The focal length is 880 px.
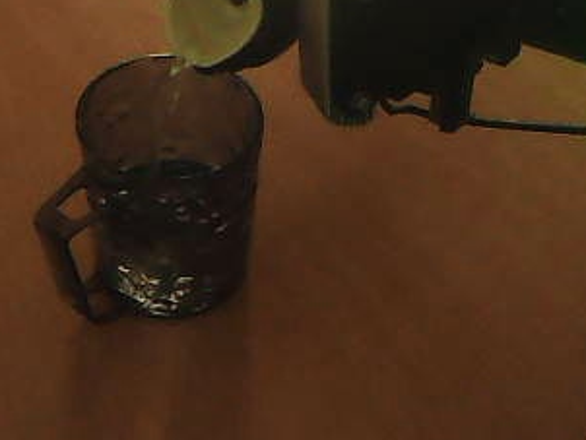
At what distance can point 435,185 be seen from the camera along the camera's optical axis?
19.13 inches

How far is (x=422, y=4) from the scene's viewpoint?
0.327 metres

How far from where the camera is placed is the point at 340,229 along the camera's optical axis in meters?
0.459

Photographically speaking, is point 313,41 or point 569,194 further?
point 569,194

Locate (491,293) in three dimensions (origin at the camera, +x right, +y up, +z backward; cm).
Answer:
(9.8, -3.6, -44.0)

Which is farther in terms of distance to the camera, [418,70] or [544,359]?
[544,359]

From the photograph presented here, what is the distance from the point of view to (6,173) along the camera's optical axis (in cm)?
46.9

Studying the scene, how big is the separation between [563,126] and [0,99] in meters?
0.329

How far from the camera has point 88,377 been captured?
0.393 m

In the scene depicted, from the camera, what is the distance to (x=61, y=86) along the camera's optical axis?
1.699 ft

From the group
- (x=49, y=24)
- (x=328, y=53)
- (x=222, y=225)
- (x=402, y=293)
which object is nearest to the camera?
(x=328, y=53)

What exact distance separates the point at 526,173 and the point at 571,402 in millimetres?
143

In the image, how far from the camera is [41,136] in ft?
1.602

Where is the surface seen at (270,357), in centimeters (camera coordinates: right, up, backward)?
(-1.0, -6.2, -40.7)

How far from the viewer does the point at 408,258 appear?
450 millimetres

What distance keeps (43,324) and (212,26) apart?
16.6 centimetres

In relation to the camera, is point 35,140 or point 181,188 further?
point 35,140

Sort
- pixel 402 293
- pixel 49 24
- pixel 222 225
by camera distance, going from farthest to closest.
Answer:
pixel 49 24 → pixel 402 293 → pixel 222 225

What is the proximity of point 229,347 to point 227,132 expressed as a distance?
99mm

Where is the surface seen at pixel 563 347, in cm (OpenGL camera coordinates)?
(12.7, -6.0, -42.2)

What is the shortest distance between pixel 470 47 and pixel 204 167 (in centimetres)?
13.9

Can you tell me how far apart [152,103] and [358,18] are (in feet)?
0.398

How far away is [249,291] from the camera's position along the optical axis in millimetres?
430
